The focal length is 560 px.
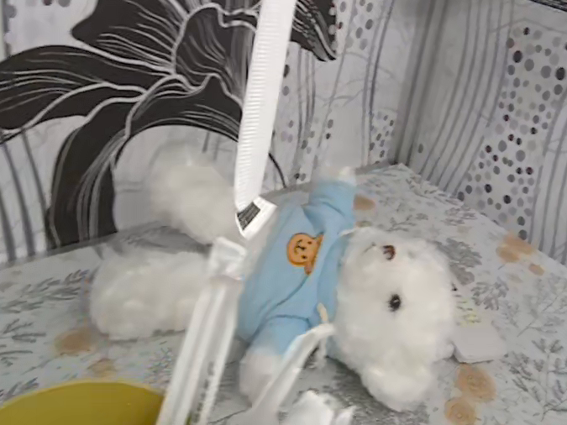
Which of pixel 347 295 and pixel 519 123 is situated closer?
pixel 347 295

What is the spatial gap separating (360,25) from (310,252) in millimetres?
402

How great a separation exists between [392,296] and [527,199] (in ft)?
1.42

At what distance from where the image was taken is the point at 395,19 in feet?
2.66

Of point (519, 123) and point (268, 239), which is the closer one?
point (268, 239)

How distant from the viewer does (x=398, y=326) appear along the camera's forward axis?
470 millimetres

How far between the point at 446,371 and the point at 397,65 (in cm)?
47.8

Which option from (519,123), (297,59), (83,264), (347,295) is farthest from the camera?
(519,123)

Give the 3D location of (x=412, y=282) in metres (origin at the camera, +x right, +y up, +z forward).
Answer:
(0.112, -0.053, 0.479)

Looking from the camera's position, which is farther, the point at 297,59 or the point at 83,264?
the point at 297,59

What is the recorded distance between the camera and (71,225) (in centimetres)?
64.2

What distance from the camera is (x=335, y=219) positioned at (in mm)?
528

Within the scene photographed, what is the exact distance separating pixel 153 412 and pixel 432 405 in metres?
0.30

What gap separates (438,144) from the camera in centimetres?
89.9

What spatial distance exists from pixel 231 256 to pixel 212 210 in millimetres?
273

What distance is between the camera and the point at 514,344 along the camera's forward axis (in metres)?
0.59

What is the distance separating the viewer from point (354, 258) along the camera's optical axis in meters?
0.48

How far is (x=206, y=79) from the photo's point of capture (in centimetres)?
66.7

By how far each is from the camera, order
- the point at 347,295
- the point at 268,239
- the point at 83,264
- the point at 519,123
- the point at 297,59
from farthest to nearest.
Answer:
the point at 519,123 → the point at 297,59 → the point at 83,264 → the point at 268,239 → the point at 347,295

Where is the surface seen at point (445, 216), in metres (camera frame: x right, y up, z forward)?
(0.231, -0.003, 0.784)

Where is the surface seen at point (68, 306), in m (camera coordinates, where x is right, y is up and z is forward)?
(-0.188, -0.074, 0.549)

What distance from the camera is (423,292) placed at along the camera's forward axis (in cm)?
48.2

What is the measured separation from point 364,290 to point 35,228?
35.4cm
